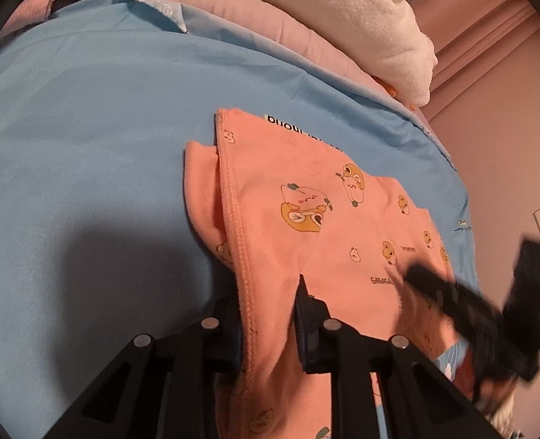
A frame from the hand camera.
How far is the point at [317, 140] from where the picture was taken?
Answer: About 200 millimetres
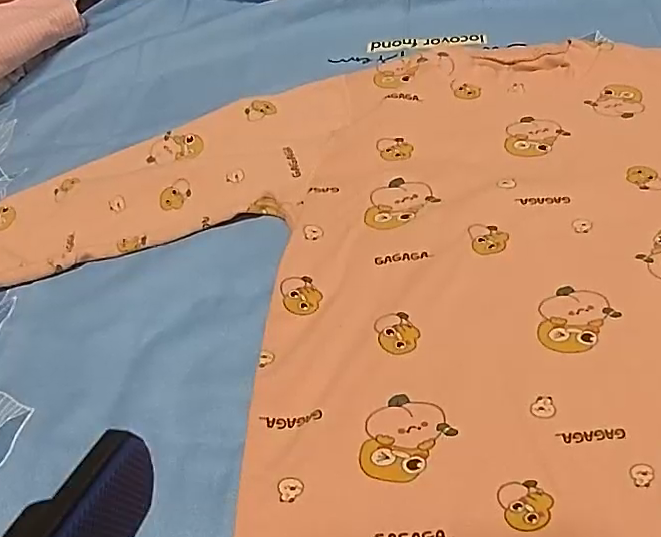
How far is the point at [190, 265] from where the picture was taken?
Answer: About 374 millimetres
